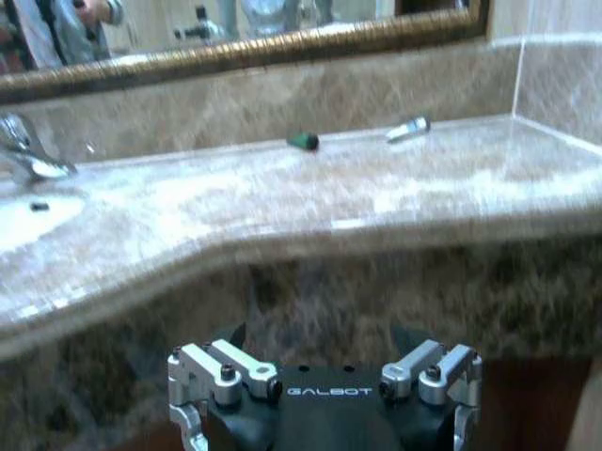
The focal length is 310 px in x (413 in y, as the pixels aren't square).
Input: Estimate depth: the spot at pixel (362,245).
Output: Depth: 42.5 cm.
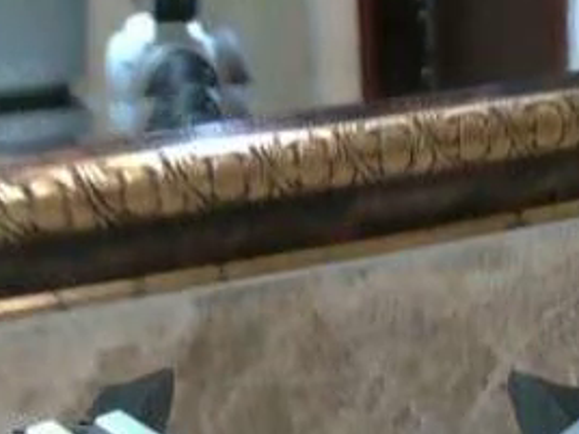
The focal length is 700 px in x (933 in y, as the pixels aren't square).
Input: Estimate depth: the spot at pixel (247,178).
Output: Depth: 31.3 cm.
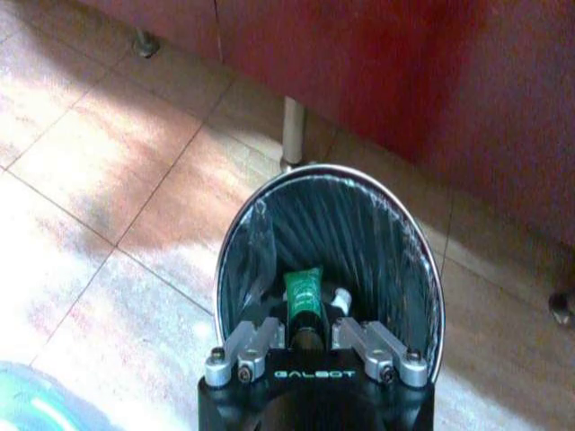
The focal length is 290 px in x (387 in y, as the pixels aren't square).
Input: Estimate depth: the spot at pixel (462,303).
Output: Depth: 62.1 cm.
